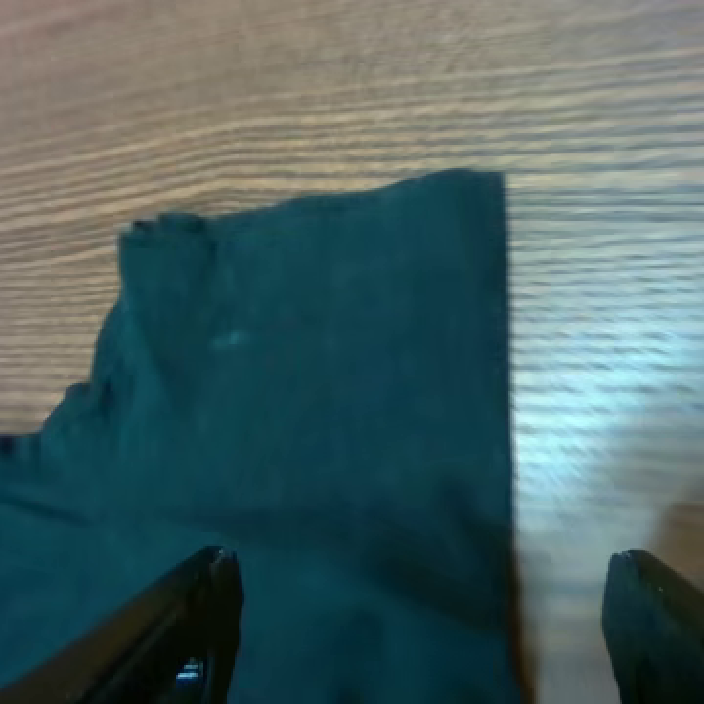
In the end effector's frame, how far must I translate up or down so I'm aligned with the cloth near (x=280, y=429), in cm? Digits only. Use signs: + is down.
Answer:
2.5
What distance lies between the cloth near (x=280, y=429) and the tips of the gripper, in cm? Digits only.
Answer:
9.6
